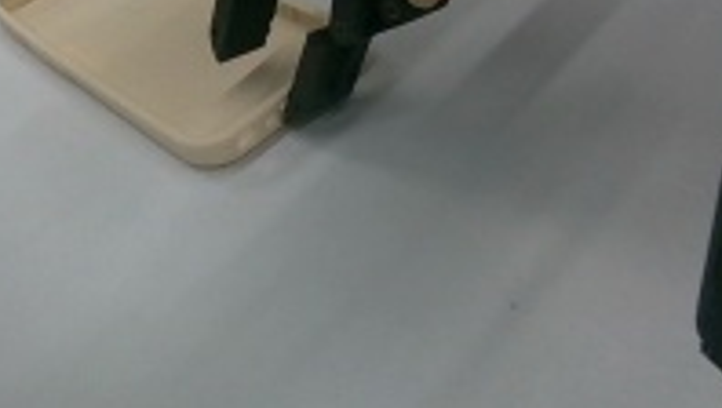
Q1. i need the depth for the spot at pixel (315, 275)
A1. 9.0in

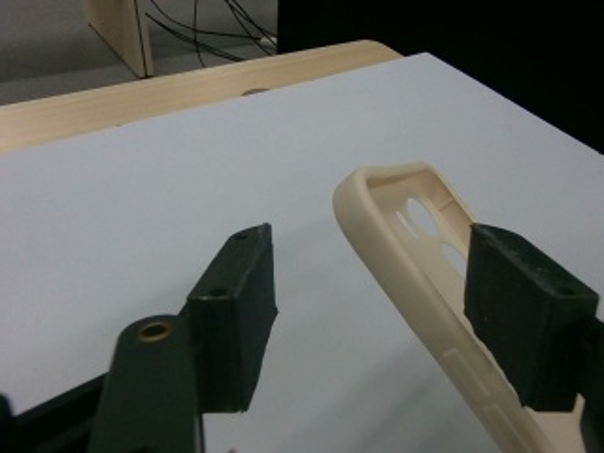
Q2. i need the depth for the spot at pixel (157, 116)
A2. 14.0in

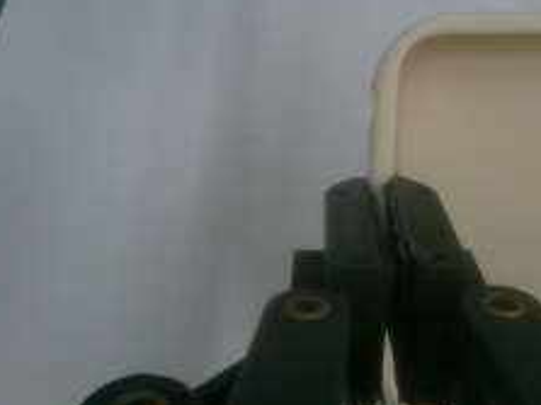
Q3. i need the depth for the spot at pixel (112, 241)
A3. 6.2in

